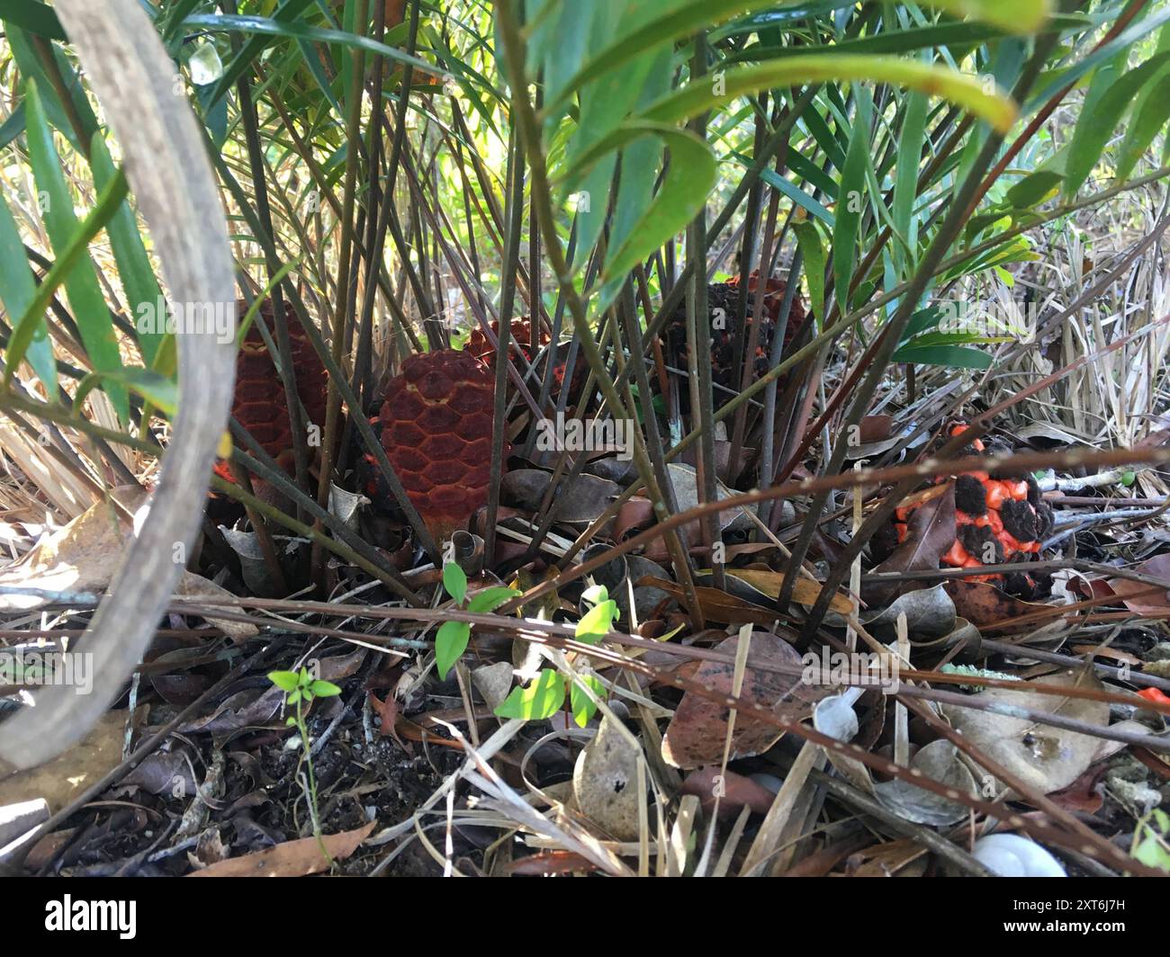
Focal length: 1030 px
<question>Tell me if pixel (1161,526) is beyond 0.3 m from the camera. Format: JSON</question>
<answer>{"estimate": true}</answer>
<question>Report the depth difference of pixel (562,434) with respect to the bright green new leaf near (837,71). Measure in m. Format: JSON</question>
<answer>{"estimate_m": 0.387}</answer>
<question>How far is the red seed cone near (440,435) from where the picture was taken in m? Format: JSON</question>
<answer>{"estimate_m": 0.586}</answer>
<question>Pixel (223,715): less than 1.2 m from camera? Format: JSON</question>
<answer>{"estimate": true}</answer>
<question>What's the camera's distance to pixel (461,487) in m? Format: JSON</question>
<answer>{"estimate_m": 0.595}</answer>
